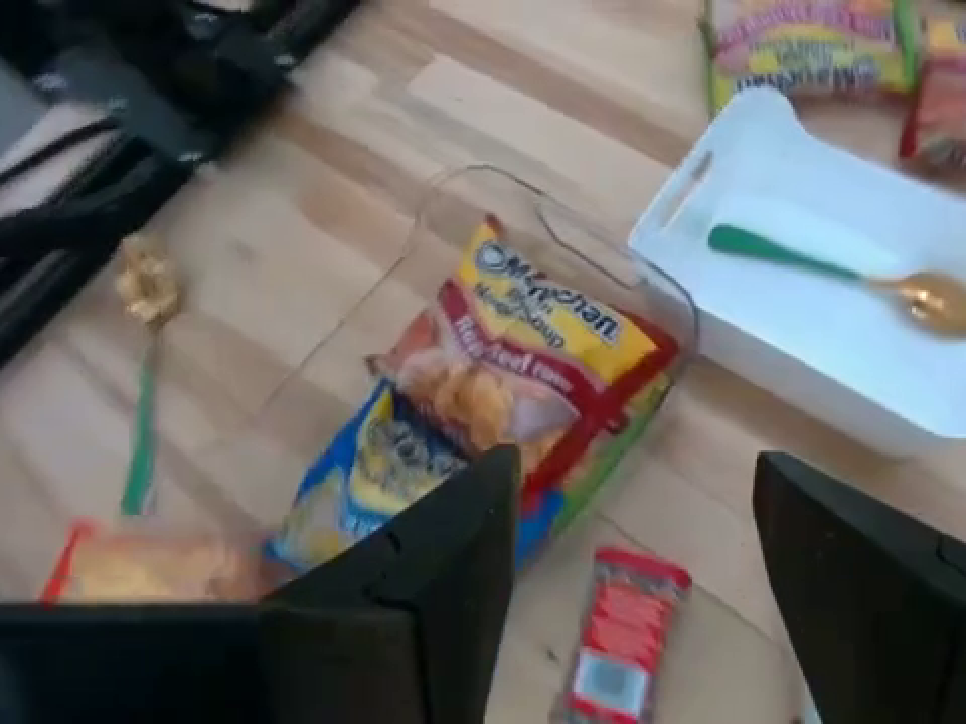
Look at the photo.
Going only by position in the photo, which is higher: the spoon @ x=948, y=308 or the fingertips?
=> The spoon @ x=948, y=308 is higher in the photo.
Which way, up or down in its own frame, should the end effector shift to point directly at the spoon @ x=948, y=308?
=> In the gripper's own frame, the vertical direction toward the spoon @ x=948, y=308 is down.
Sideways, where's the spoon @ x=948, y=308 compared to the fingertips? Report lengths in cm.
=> 20.0cm to the right to line up with the spoon @ x=948, y=308.
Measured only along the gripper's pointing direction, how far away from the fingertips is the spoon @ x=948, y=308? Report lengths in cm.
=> Roughly 26.6cm ahead of the tips.
